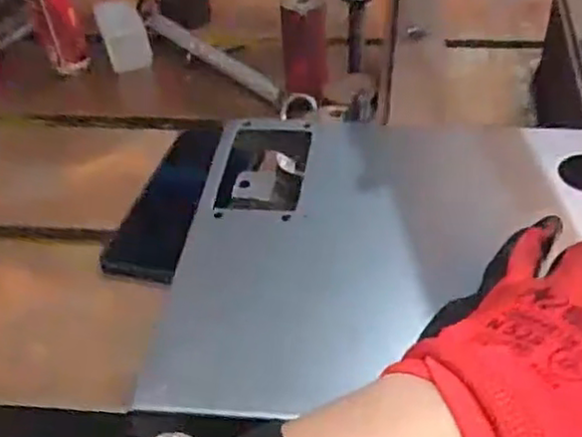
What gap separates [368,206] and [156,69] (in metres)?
0.432

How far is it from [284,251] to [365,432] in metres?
0.137

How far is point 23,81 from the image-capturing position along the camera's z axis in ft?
2.350

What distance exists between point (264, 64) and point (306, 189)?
40.5 cm

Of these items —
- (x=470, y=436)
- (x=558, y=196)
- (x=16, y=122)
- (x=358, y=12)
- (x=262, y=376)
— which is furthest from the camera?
(x=16, y=122)

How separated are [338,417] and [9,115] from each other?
559 mm

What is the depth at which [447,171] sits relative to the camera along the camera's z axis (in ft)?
1.236

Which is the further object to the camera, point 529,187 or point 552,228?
point 529,187

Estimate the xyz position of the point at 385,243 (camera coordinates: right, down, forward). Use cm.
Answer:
(4.8, 1.3, 34.2)

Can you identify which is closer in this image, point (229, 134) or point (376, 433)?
point (376, 433)

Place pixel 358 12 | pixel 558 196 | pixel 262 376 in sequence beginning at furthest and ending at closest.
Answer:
pixel 358 12, pixel 558 196, pixel 262 376

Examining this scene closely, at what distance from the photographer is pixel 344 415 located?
0.223 metres

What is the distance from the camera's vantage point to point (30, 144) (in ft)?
2.187

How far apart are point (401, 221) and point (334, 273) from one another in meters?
0.047

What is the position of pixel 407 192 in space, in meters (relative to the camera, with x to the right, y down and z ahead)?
(0.063, -0.013, 0.367)

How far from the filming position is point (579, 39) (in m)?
0.556

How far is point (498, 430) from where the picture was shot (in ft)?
0.682

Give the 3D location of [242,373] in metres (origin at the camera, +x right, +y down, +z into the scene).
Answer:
(-0.021, 0.068, 0.298)

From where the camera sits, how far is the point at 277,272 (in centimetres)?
33.4

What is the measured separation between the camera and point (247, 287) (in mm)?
328

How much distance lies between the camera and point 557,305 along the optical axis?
24.9cm

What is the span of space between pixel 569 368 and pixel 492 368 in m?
0.027

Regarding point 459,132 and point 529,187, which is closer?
point 529,187
